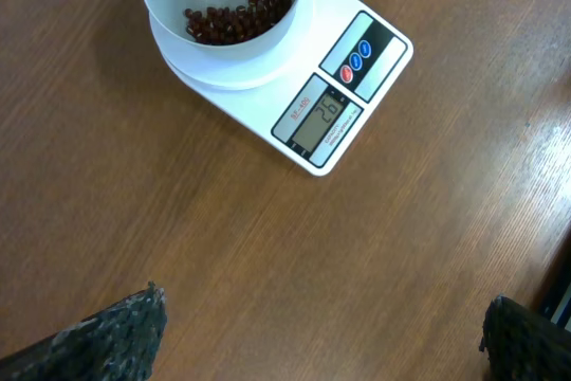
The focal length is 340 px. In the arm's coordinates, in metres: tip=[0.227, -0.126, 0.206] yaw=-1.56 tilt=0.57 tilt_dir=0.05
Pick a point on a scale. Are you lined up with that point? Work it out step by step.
Scale: at (341, 101)
Going straight down, the gripper lands at: (334, 256)
Gap right in the picture ≈ 0.004 m
Gap up in the picture ≈ 0.138 m
Picture right, in the arm's axes = (cos(yaw), sin(yaw)) = (cos(-1.56), sin(-1.56)) = (0.011, -1.000)
Picture up, in the arm's axes = (-sin(yaw), cos(yaw)) = (1.000, 0.011)
Move = gap right × picture right + gap up × picture up = 0.004 × (0.011, -1.000) + 0.138 × (1.000, 0.011) = (0.138, -0.002) m
Target = tip + move = (0.227, -0.126) + (0.138, -0.002) = (0.365, -0.128) m
Length of the move = √(0.138² + (-0.002)²) = 0.138 m
Lined up (within 0.02 m)? 0.138 ≥ 0.02, so no
